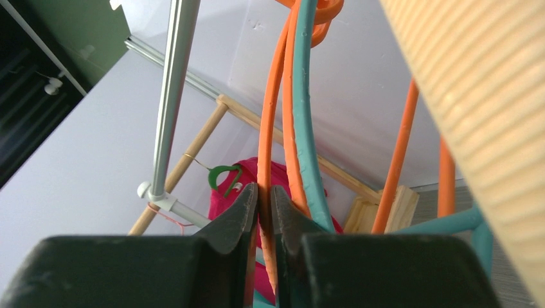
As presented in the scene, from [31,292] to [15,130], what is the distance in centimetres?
293.9

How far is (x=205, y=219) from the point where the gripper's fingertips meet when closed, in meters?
0.350

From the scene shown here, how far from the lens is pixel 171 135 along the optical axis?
0.333 metres

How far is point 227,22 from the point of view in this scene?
612 millimetres

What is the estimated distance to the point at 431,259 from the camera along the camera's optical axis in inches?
1.29

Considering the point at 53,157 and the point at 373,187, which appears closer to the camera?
the point at 53,157

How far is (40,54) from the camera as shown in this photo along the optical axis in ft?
6.540

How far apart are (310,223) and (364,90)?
53.3 cm

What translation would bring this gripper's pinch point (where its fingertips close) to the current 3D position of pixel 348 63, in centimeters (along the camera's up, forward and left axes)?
(19.8, 38.3, -15.6)

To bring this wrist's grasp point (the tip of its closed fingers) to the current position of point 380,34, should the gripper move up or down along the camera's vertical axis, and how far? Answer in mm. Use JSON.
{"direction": "up", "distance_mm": 218}

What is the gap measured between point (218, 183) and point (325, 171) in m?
0.302

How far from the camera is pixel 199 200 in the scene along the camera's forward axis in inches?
31.90

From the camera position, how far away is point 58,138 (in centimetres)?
75.8

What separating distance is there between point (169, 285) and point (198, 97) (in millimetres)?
900

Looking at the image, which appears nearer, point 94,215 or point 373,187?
point 94,215

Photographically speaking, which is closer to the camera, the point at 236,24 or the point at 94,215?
the point at 236,24

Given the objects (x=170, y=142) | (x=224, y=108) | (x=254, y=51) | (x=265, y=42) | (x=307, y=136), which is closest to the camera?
(x=307, y=136)

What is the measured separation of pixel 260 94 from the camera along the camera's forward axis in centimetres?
78.1

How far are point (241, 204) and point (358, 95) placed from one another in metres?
0.540

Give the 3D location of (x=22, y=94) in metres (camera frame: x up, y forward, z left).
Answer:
(0.475, 2.077, 1.865)

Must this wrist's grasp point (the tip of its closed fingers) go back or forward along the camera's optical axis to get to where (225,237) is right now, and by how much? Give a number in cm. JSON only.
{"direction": "back", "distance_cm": 7.1}

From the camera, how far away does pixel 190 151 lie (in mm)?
696

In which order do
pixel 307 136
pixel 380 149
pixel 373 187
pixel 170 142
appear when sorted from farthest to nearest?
pixel 373 187 → pixel 380 149 → pixel 170 142 → pixel 307 136

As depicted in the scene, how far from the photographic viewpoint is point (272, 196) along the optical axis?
0.412ft

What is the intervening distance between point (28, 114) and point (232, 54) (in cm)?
237.7

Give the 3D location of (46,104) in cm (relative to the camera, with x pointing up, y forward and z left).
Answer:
(43.6, 227.7, 184.3)

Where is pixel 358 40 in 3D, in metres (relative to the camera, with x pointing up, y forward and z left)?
(0.202, 0.479, -0.156)
